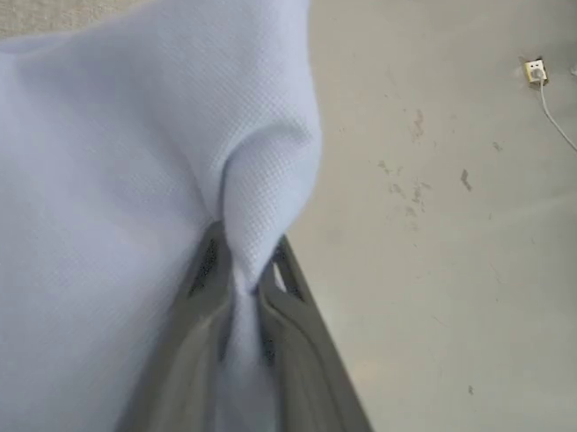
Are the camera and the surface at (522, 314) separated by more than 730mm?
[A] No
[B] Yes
[B] Yes

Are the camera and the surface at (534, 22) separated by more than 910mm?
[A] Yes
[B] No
[A] Yes

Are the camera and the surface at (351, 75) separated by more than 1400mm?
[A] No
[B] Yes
[A] No

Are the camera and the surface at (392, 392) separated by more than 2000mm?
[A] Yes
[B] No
[B] No

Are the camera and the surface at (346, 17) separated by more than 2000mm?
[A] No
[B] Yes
[A] No

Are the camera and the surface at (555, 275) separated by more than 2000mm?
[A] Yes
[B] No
[B] No

